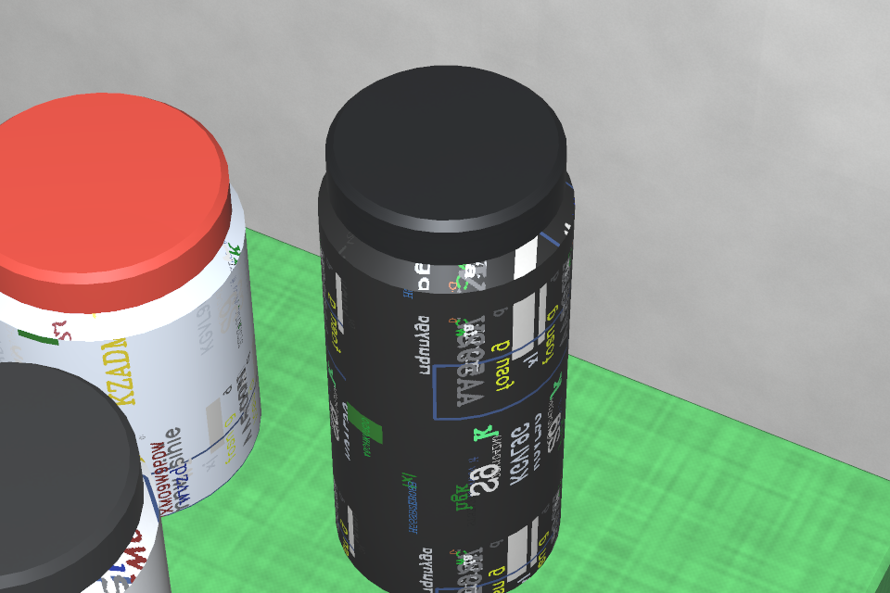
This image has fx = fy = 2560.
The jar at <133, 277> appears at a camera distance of 64.7 cm.
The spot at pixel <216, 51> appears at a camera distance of 105.3 cm.
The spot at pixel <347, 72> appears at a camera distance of 102.2 cm.
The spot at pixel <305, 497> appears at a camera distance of 72.6 cm.
